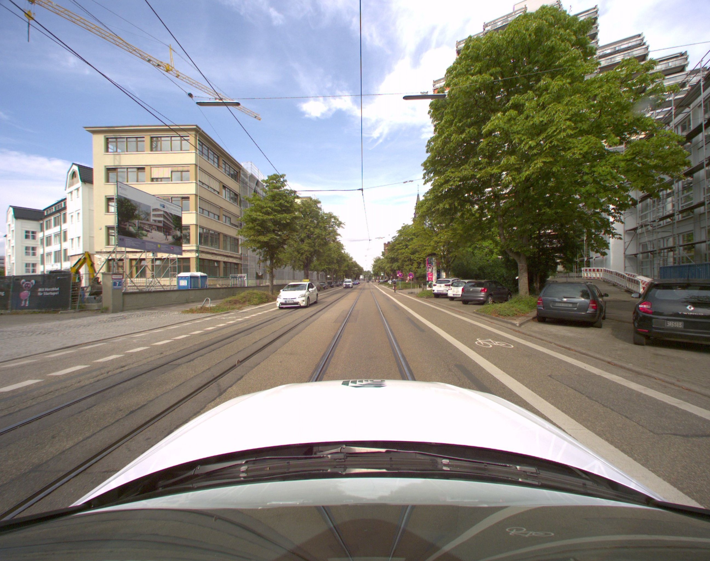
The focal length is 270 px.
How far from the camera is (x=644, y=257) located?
70.9 ft

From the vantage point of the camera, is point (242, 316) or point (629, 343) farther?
point (242, 316)

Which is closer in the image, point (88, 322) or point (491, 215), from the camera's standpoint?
point (88, 322)

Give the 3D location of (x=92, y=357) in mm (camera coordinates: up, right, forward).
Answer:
(-1643, -5629, 5600)

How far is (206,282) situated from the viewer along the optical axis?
843 inches

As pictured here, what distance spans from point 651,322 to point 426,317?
6191 millimetres

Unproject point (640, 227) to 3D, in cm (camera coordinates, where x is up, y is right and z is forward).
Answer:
(403, 2230, 2109)

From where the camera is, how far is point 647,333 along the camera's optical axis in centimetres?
588

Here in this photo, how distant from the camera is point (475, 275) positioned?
1138 inches

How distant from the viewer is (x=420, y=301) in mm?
19556

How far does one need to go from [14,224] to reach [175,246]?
284 feet

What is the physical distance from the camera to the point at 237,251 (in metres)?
45.4

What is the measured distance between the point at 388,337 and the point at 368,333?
0.72m

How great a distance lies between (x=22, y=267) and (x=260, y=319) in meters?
94.1

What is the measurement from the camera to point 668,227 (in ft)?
59.1

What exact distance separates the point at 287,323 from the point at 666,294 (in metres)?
10.5

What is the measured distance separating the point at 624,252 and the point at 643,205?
390 cm

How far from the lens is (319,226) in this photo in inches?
1474

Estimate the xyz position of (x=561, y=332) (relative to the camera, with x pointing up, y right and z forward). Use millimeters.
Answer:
(-1497, 5738, 7566)

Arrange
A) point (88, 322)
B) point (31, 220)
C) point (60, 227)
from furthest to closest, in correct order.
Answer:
point (31, 220) > point (60, 227) > point (88, 322)

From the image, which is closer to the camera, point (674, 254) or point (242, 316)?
point (242, 316)

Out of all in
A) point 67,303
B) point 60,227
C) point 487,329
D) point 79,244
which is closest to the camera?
point 487,329

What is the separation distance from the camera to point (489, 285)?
15.3m
